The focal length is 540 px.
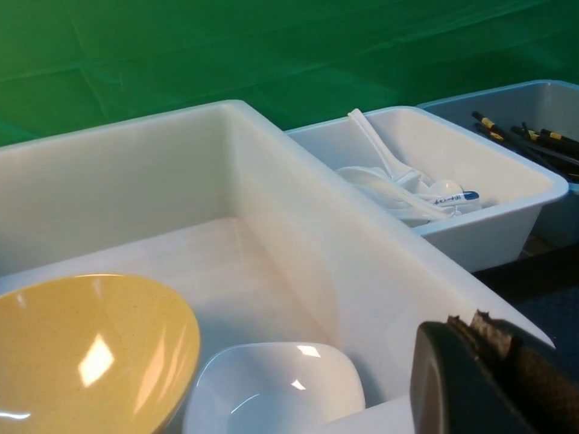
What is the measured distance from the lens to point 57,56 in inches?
23.18

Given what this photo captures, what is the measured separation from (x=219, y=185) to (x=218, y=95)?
11.0 cm

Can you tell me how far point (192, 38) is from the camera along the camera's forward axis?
62.7cm

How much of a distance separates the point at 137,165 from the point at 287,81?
8.44 inches

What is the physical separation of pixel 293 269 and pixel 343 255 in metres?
0.131

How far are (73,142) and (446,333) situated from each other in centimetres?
56.4

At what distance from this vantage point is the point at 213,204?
0.684m

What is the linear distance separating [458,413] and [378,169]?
613mm

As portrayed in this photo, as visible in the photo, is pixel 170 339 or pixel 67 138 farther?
pixel 67 138

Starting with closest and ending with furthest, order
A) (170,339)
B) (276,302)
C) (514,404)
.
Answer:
(514,404) < (170,339) < (276,302)

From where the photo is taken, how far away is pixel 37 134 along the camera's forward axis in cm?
61.6

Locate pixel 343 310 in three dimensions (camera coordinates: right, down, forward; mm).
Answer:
(43, 76, 442)

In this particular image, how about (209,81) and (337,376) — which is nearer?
(337,376)

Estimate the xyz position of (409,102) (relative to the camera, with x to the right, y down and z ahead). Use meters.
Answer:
(0.164, -0.156, 0.759)

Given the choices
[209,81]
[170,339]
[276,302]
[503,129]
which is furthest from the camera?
[503,129]

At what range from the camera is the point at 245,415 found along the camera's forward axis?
418 millimetres

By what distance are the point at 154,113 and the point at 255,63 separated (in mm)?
136

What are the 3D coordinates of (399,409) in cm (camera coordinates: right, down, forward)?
(4.8, 8.4, 24.1)

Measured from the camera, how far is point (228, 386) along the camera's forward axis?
43.8 cm

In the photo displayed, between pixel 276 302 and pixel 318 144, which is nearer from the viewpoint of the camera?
pixel 276 302

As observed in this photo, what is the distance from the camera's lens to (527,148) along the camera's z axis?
2.283 ft

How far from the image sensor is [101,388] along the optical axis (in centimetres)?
43.1

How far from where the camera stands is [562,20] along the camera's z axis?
785 millimetres
